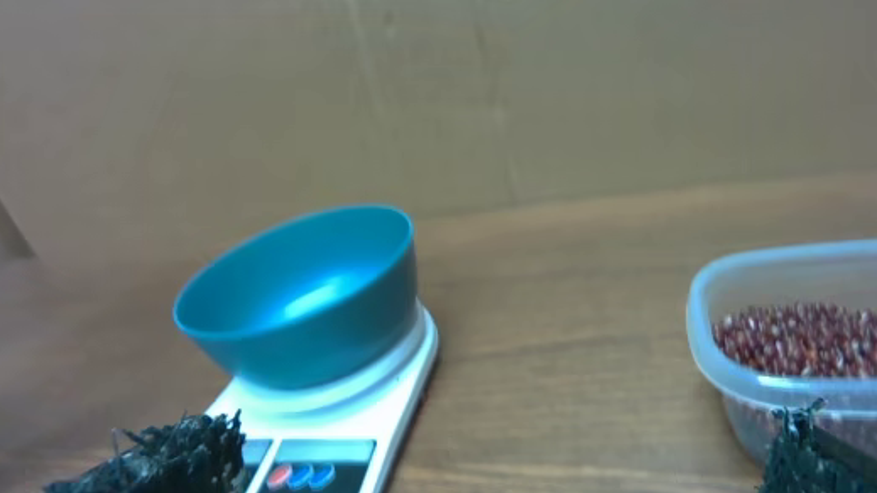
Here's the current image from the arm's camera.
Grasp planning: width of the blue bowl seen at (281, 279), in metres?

0.139 meters.

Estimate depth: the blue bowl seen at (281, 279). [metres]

0.443 meters.

